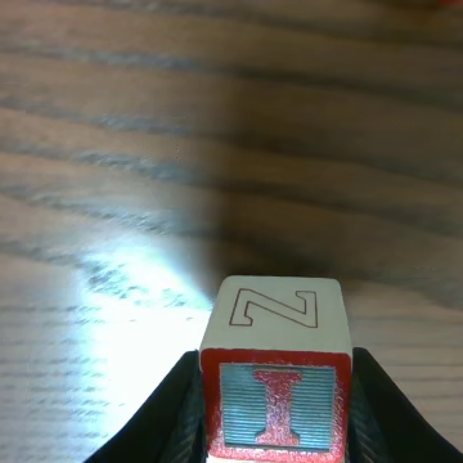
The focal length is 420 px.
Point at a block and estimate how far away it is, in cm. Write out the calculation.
Location: (277, 347)
Edge pixels: (202, 369), (350, 369)
Size in pixels = 350 - 202 = 148 px
Real size ≈ 2.9 cm
Distance = focal length · real size / size in pixels = 420 · 2.9 / 148 = 8.2 cm
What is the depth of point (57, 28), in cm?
9.6
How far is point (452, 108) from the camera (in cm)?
10.4
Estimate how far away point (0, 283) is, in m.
0.111
